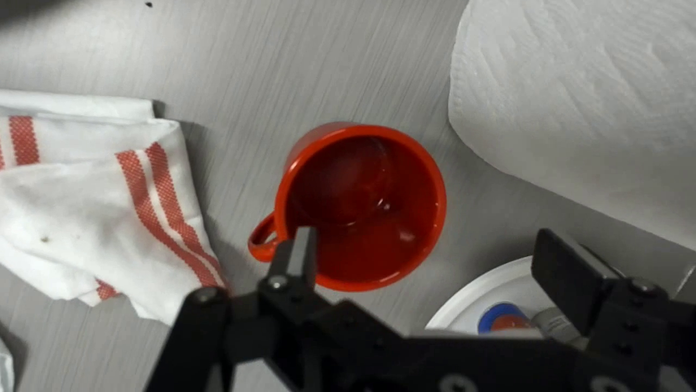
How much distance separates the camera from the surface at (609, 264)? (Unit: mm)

Around 355 millimeters.

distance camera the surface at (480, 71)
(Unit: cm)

Around 23.3 centimeters.

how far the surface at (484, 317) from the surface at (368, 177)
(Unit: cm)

Around 16.3 centimeters.

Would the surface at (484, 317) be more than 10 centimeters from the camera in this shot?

Yes.

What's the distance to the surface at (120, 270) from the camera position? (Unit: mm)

Around 214 millimeters.

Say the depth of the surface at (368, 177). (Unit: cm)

Around 27.3 centimeters.

